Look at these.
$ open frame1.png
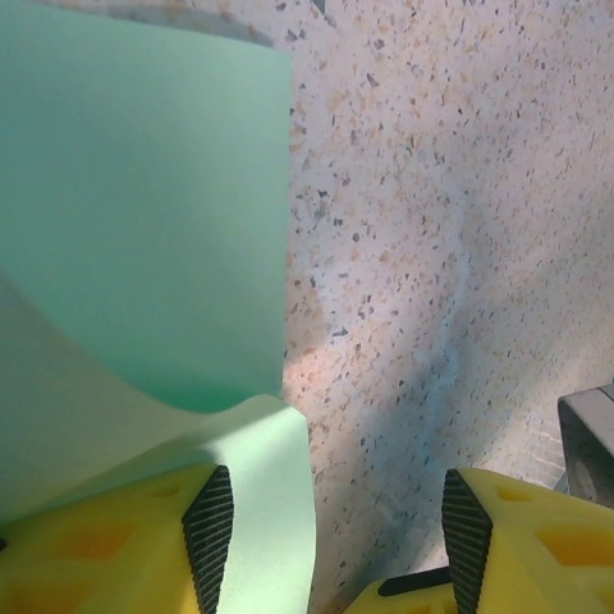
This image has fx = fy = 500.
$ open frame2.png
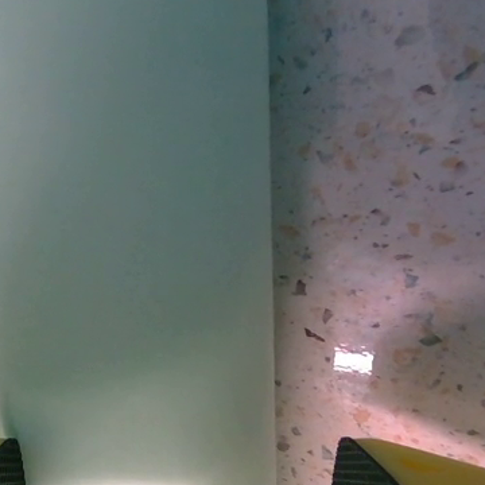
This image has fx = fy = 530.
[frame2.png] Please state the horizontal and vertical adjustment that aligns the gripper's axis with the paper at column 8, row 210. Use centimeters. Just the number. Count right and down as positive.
-3.1, -4.0
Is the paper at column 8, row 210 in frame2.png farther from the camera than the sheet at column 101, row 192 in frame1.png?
Yes.
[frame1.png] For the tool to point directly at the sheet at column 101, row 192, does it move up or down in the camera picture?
up
